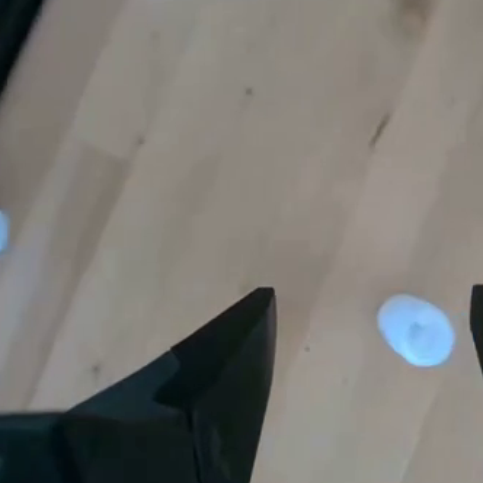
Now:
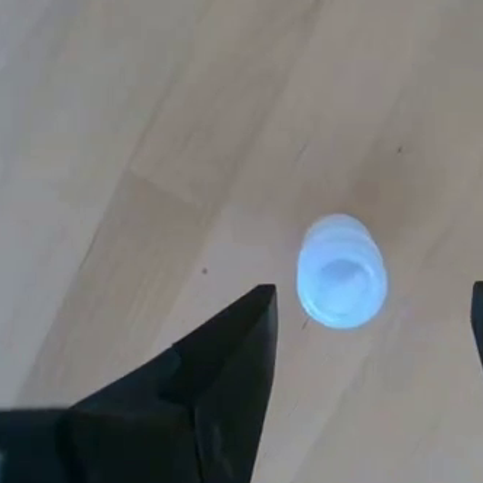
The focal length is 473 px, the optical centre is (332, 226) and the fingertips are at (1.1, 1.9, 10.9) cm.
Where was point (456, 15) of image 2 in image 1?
[461, 151]
